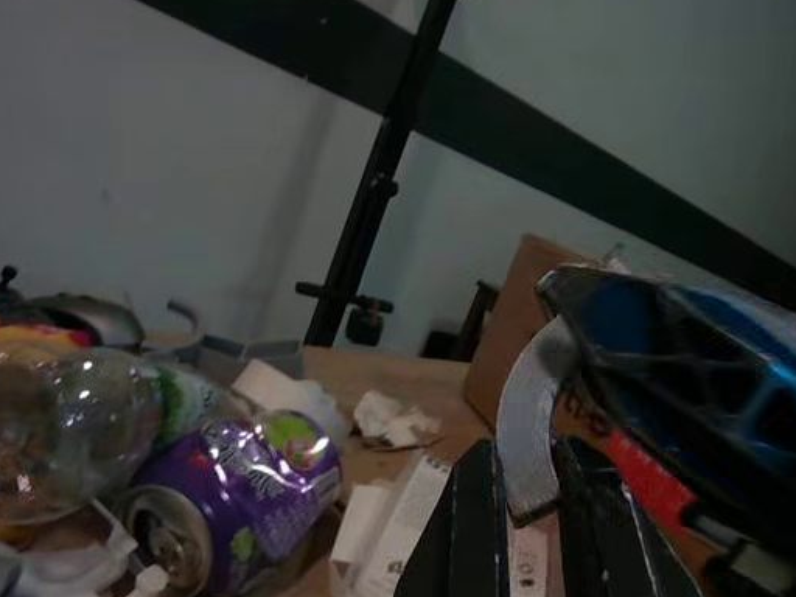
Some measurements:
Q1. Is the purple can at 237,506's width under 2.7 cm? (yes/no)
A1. No

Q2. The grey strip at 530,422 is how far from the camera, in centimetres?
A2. Roughly 10.4 cm

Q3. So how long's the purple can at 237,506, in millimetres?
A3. Roughly 97 mm

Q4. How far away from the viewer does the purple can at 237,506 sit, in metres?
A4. Roughly 0.254 m

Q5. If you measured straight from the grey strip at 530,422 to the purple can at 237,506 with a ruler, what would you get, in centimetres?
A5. Roughly 18.9 cm

